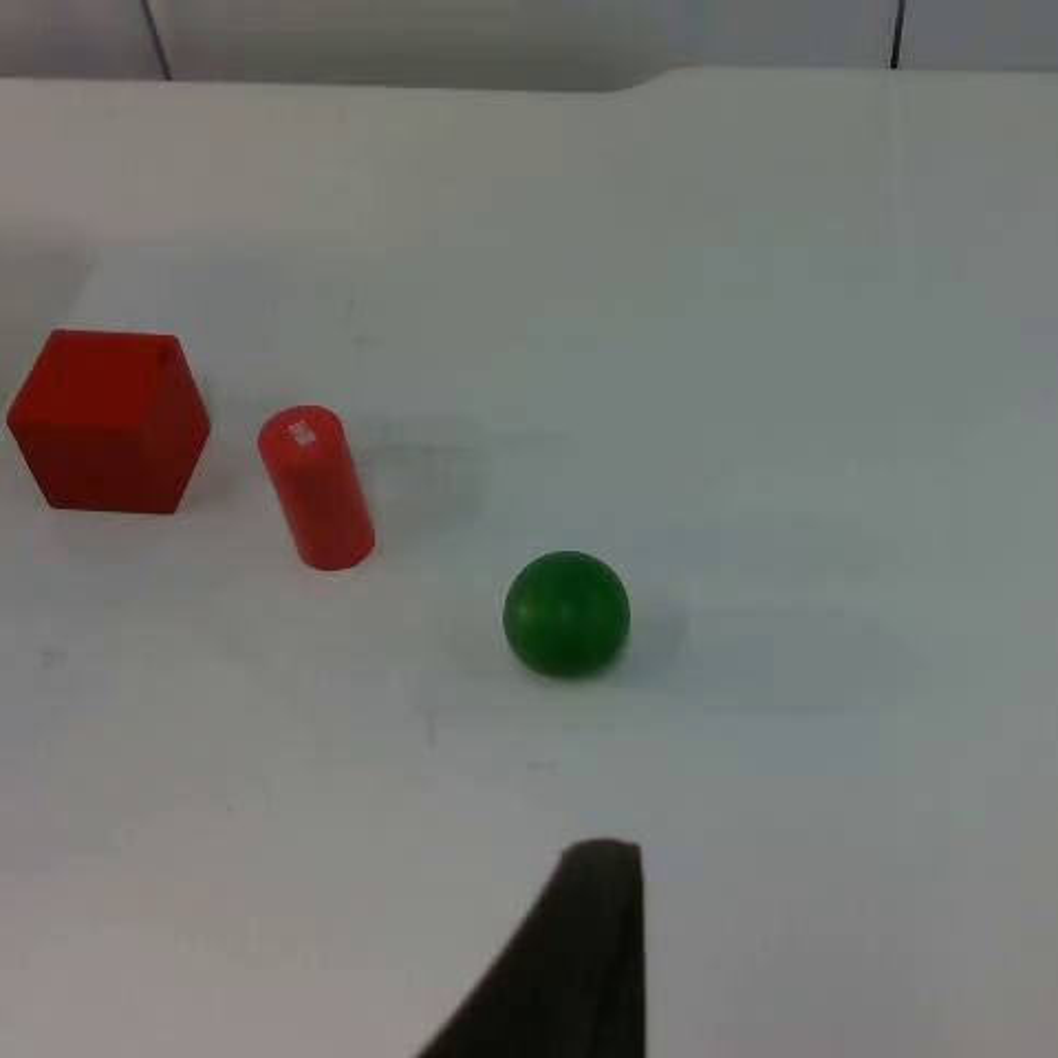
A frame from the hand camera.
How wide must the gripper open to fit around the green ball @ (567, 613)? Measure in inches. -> 1.7 inches
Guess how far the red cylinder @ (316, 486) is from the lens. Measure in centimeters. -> 46.9 centimeters
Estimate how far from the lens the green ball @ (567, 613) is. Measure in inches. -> 17.7 inches
